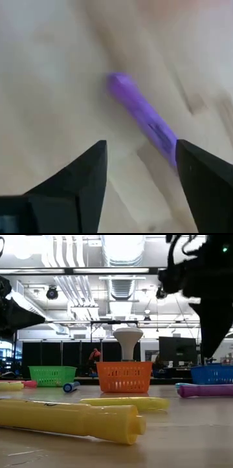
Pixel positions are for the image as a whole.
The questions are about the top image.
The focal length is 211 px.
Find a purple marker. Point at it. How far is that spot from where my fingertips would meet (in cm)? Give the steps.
Where the fingertips would meet: pixel (146, 150), depth: about 10.9 cm
Purple marker: pixel (142, 120), depth: about 17.7 cm
Ahead = object depth - fingertip depth = 17.7 - 10.9 = 6.8 cm
Right of the fingertips: about 0.4 cm
Down from the fingertips: about -1.4 cm
Straight-line distance = sqrt(ahead^2 + right^2 + down^2) = sqrt(6.8^2 + 0.4^2 + (-1.4)^2) = 7.0 cm
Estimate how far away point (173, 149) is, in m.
0.186
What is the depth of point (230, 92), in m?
0.195
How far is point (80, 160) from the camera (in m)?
0.081
